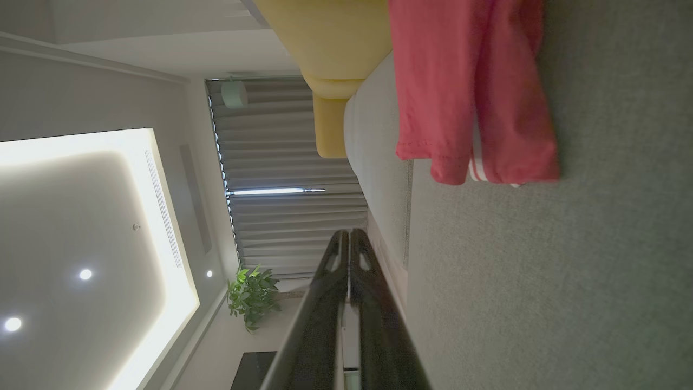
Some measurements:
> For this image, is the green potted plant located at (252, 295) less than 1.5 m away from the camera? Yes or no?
No.
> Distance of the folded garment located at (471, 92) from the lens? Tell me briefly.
Around 0.14 m.
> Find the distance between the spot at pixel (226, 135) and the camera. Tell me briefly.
3.47 m.
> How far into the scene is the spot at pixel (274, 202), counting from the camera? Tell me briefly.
3.82 m or so.
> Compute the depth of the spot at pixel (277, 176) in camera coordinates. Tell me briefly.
3.69 m, roughly.
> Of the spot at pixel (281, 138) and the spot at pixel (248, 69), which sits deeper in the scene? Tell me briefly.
The spot at pixel (281, 138) is the more distant one.
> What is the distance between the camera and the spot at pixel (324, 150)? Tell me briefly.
Roughly 2.79 m.
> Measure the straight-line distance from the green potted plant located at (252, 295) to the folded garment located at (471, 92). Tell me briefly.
My estimate is 3.62 m.
